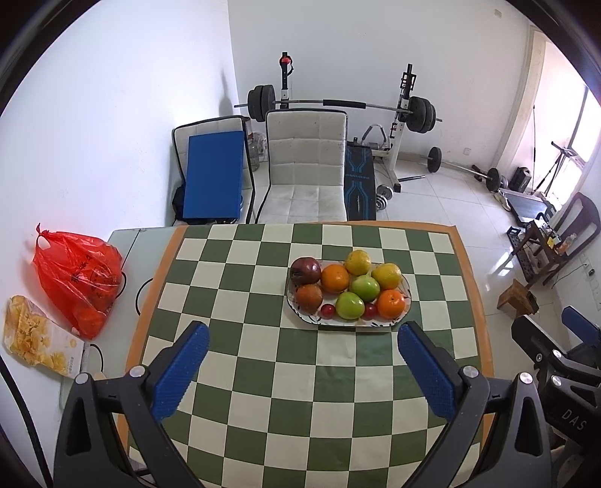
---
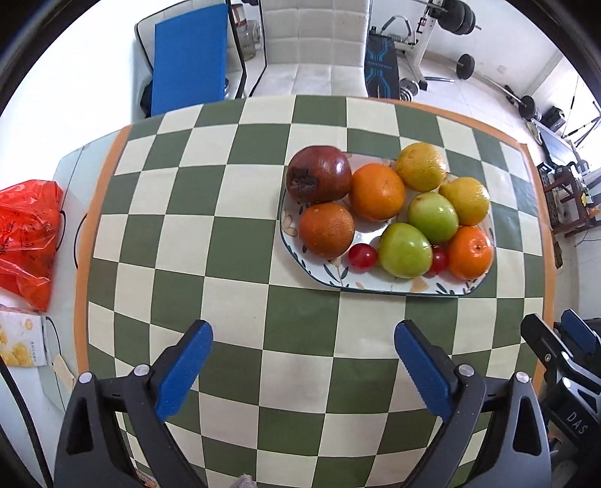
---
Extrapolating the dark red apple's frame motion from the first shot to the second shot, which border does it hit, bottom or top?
Top.
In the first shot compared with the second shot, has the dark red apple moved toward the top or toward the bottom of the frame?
Toward the bottom.
